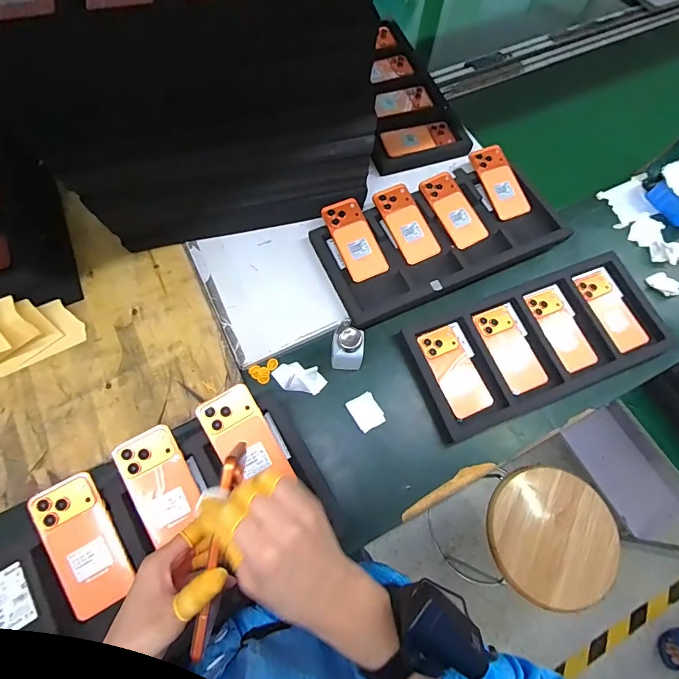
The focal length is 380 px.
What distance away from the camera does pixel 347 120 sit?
627mm

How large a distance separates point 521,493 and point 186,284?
0.970m

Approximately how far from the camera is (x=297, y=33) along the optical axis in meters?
0.559

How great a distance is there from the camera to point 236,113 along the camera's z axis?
63.7cm

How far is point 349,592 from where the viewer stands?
0.291 metres

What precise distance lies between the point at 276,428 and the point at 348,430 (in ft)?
0.547

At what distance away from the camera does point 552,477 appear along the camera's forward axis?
40.05 inches

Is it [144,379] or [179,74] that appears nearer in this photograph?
[179,74]

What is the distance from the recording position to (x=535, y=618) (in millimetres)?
1285

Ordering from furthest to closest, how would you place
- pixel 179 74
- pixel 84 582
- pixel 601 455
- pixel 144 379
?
pixel 601 455 > pixel 144 379 > pixel 179 74 > pixel 84 582

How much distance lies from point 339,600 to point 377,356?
0.477 meters

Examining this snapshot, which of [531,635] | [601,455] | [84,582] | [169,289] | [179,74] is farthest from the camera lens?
[601,455]

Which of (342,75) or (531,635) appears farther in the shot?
(531,635)

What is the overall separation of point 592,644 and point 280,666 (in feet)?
4.930

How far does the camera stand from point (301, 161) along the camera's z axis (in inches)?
26.69

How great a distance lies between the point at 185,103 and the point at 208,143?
6.6cm

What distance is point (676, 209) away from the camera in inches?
34.49

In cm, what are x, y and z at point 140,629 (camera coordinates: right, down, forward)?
(-15.6, 22.8, 29.6)

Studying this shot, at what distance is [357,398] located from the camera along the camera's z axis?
2.320ft

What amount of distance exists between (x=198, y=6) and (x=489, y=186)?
0.639m

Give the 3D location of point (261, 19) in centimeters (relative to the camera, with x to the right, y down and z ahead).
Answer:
(-11.4, -46.6, 55.0)

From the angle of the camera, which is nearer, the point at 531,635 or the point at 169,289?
the point at 169,289

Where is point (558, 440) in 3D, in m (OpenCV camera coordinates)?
(0.884, 0.406, 1.521)
